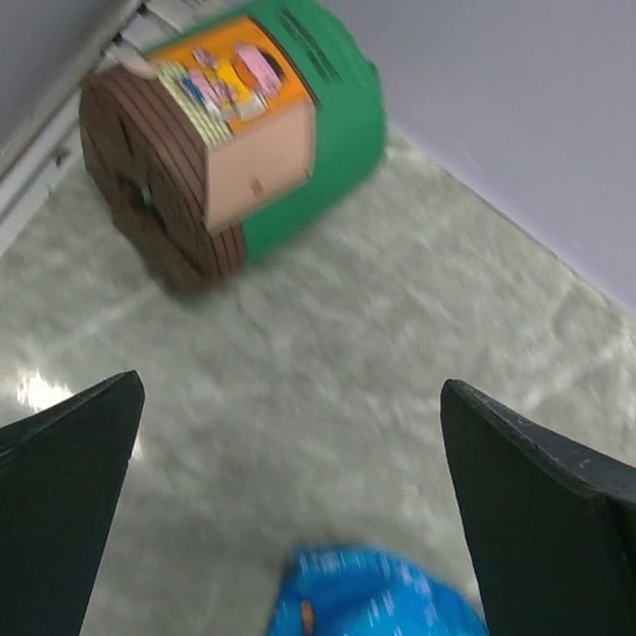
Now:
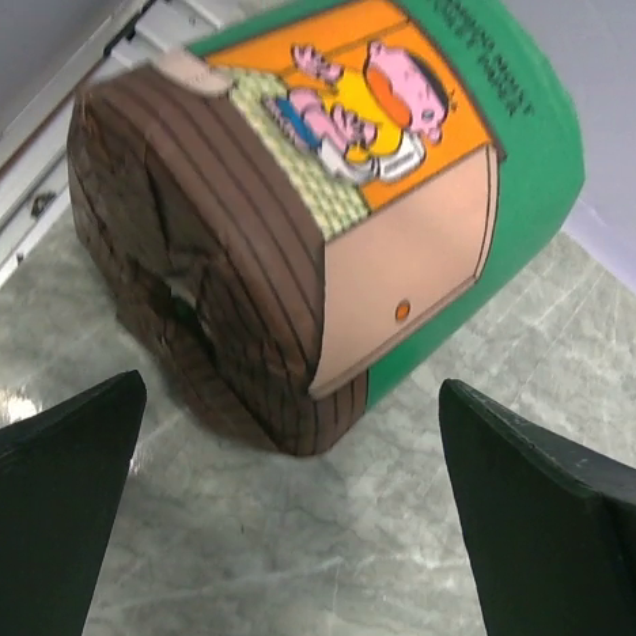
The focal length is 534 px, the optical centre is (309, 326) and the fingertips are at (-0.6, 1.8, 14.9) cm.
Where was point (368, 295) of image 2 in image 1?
[235, 179]
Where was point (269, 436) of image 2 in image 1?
[197, 271]
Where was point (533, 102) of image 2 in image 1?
[343, 76]
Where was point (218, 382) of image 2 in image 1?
[169, 245]
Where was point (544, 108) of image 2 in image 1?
[351, 79]
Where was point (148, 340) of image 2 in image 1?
[132, 234]
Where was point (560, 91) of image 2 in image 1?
[364, 69]
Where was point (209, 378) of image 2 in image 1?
[165, 244]
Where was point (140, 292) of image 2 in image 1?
[124, 199]
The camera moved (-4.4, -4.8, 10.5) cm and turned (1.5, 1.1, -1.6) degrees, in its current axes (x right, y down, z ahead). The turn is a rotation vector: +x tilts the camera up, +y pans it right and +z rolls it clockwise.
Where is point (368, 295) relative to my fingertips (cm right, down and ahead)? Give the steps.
Same point in image 1: (235, 179)
Lens distortion: small
With the camera's turn undone = (235, 179) rotated by (-1.5, -1.1, 1.6) degrees = (229, 191)
Shift in x = 229 - 368 = -139 px
Pixels from centre = 229 - 309 = -80 px
Depth = (focal length · move right - pixels from centre · move ahead) / shift = (534 · (-4.4) - (-80) · 10.5) / (-139) = (-2349.6 - (-840)) / (-139) = -1509.6 / (-139) = 10.9 cm
Right of the camera = (x - centre x) · depth / focal length = (368 - 309) · 10.9 / 534 = 1.2 cm
Down from the camera = (y - centre y) · depth / focal length = (295 - 326) · 10.9 / 534 = -0.6 cm
Offset = (right, down, depth) - fingertips = (1.2, -0.6, 10.9) - (-0.6, 1.8, 14.9) = (1.8, -2.4, -4.0) cm
Between the fingers? no
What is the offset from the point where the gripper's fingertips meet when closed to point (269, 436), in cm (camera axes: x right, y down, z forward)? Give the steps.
Same point in image 1: (197, 271)
Lens distortion: small
With the camera's turn undone = (197, 271) rotated by (-1.5, -1.1, 1.6) degrees = (188, 282)
Shift in y = 282 - 436 = -154 px
Pixels from centre = 282 - 326 = -44 px
Depth = (focal length · move down - pixels from centre · move ahead) / shift = (534 · (-4.8) - (-44) · 10.5) / (-154) = (-2563.2 - (-462)) / (-154) = -2101.2 / (-154) = 13.6 cm
Right of the camera = (x - centre x) · depth / focal length = (269 - 309) · 13.6 / 534 = -1.0 cm
Down from the camera = (y - centre y) · depth / focal length = (436 - 326) · 13.6 / 534 = 2.8 cm
Offset = (right, down, depth) - fingertips = (-1.0, 2.8, 13.6) - (-0.6, 1.8, 14.9) = (-0.4, 1.0, -1.3) cm
Between the fingers? yes
